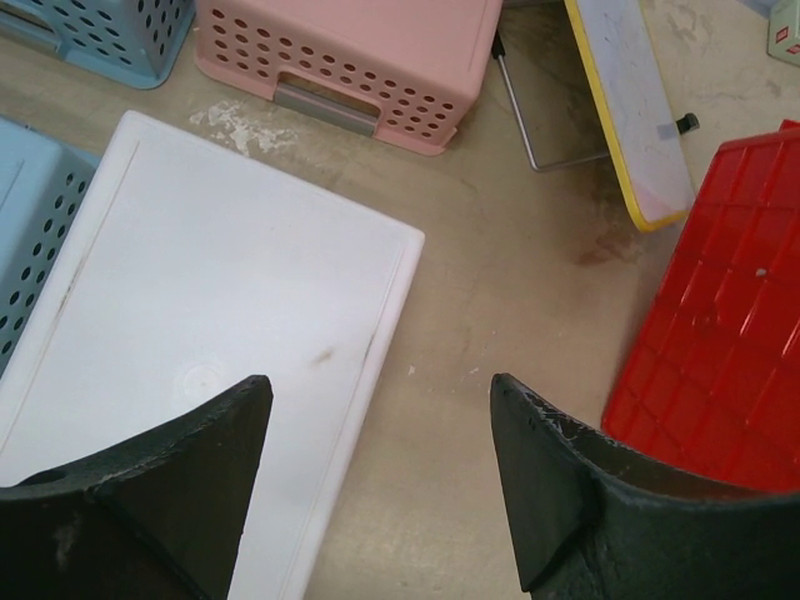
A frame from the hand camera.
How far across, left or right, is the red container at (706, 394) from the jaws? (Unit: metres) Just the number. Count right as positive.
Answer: +0.200
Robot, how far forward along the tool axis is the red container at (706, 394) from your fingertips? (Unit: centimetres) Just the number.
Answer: 8.1
